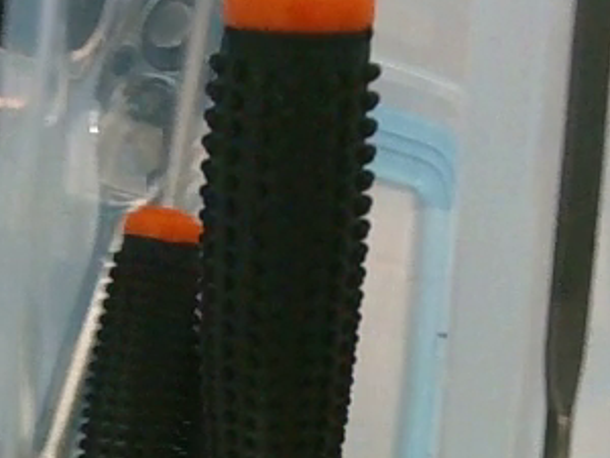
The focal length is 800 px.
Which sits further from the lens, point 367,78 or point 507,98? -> Point 507,98
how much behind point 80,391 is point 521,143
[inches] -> 4.5in
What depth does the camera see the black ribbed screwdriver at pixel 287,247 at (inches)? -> 2.7in
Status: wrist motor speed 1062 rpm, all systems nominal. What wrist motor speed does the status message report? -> The reported wrist motor speed is 1062 rpm.
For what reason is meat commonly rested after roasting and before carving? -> Resting allows the meat to retain more of its juices when it is carved.
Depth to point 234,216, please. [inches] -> 2.8in
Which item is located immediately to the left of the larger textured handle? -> A smaller, similar handle
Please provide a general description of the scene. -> The photo is a close view of dark, textured handles with orange ends standing before a pale, partly translucent background. A light blue strip with a rounded corner appears behind them, and a dark, narrow object runs along the right side.
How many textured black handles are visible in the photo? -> Two textured black handles are visible.
